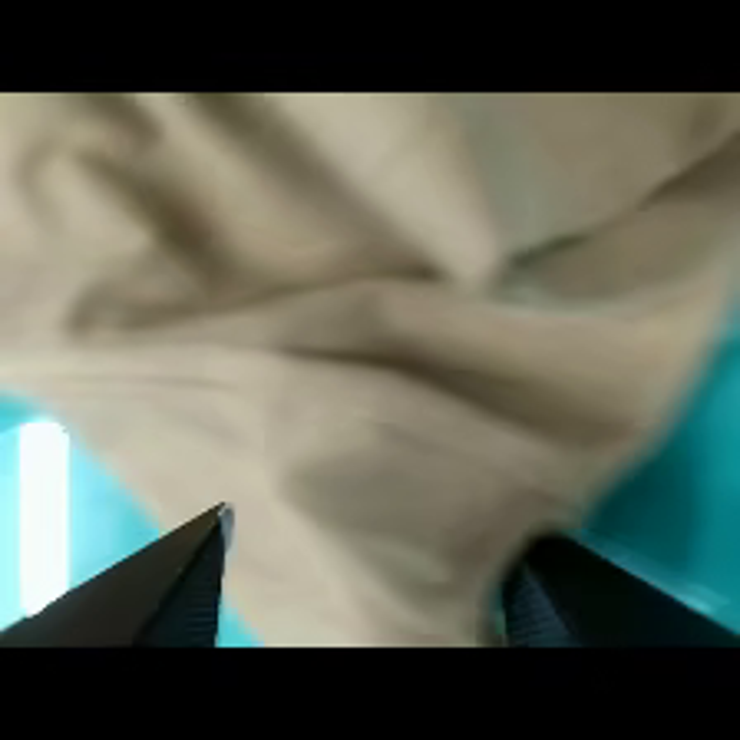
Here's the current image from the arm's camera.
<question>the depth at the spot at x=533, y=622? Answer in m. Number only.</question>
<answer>0.143</answer>
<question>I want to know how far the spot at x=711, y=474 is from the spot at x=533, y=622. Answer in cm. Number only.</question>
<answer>4.2</answer>
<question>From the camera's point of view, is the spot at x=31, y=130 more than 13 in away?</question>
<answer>no</answer>
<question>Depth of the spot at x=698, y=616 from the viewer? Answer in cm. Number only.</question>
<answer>11.7</answer>
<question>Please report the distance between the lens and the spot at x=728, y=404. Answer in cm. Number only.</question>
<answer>12.9</answer>
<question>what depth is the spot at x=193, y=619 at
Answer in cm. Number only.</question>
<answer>13.7</answer>
